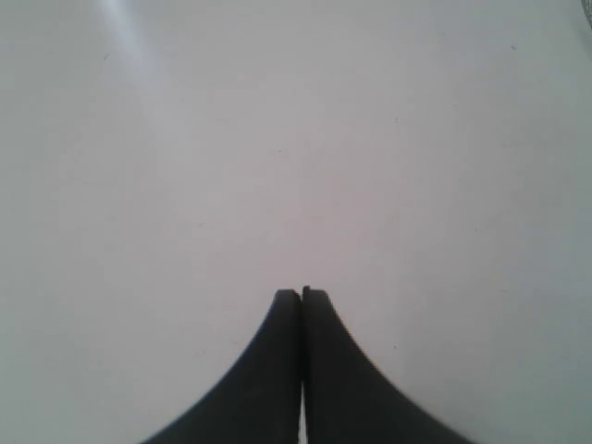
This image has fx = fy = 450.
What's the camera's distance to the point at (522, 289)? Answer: About 22.2cm
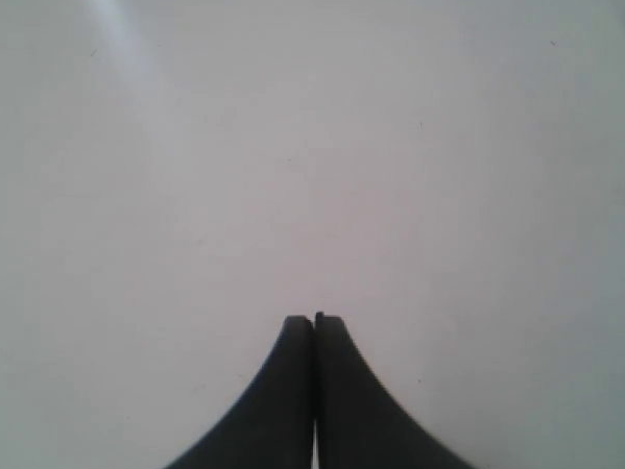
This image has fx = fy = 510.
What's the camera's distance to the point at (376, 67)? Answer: About 36.2cm
